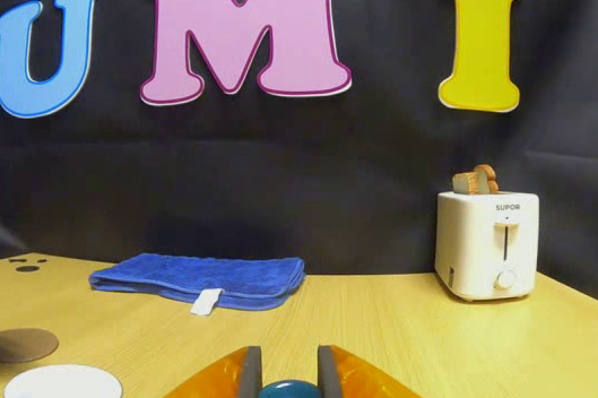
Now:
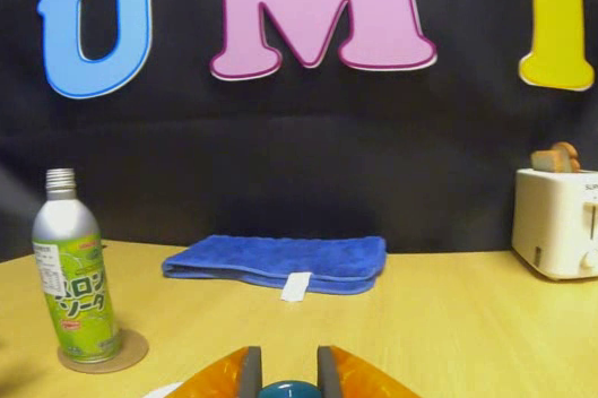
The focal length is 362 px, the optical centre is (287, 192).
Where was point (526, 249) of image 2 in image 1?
[443, 270]
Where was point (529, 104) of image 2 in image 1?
[450, 126]
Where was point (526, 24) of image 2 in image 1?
[448, 46]
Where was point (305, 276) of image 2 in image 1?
[216, 292]
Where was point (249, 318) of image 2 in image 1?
[157, 329]
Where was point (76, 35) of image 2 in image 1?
[25, 56]
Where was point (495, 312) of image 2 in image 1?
[395, 331]
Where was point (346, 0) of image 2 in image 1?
[267, 28]
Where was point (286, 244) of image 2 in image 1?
[209, 263]
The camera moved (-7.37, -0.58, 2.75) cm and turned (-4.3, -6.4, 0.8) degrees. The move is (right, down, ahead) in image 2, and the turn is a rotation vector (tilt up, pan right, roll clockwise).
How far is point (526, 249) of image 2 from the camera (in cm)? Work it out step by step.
Match in image 1: (443, 270)
Lens distortion: too large to triangulate
Depth by eye ≈ 51.1 cm
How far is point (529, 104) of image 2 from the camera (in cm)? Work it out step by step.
Match in image 1: (450, 126)
Lens distortion: too large to triangulate
Depth by eye ≈ 51.2 cm
